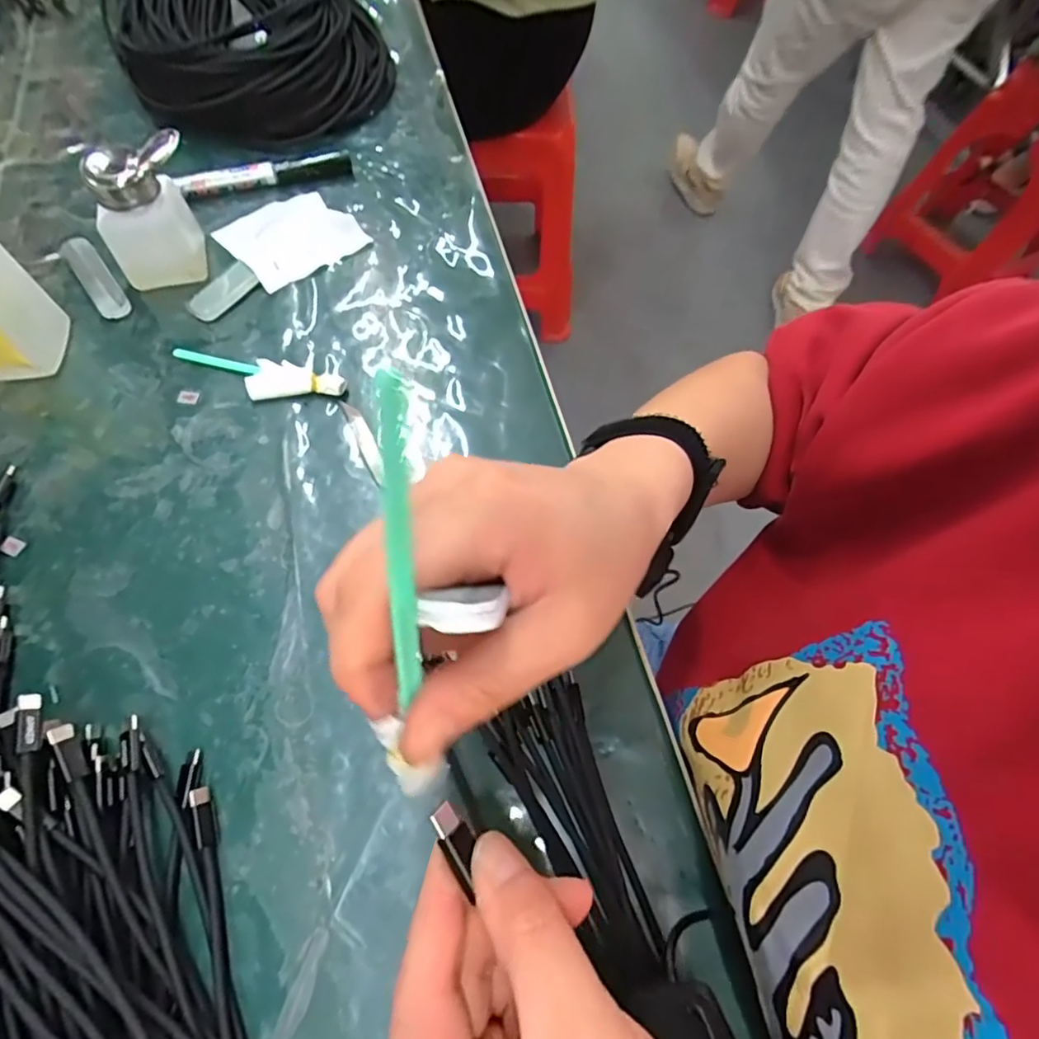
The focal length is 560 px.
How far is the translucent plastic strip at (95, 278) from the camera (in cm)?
40.7
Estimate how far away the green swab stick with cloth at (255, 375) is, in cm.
37.6
